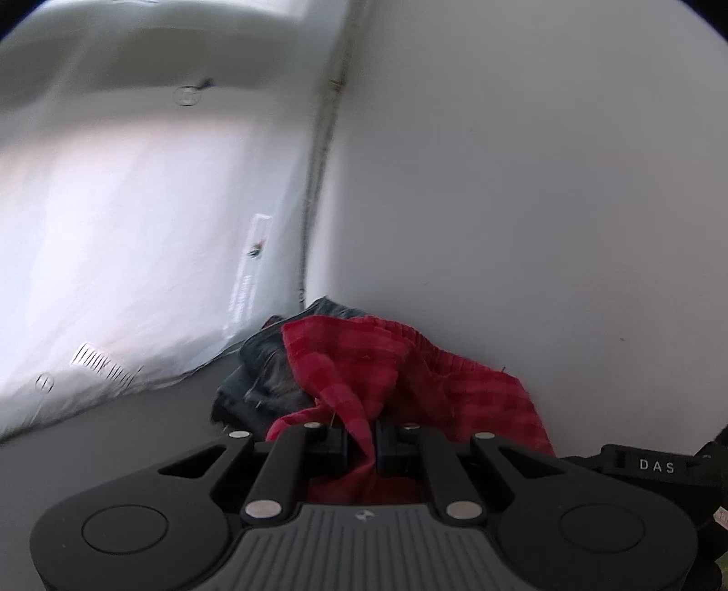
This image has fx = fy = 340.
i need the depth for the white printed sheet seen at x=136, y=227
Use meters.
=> 0.373 m.
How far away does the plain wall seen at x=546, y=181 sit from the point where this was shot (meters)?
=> 0.340 m.
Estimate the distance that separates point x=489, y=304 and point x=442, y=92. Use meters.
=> 0.309 m.
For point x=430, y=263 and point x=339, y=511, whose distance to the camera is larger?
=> Point x=430, y=263.
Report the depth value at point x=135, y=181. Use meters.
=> 0.340 m.
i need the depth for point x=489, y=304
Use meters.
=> 0.448 m.
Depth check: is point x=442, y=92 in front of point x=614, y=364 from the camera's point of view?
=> No.
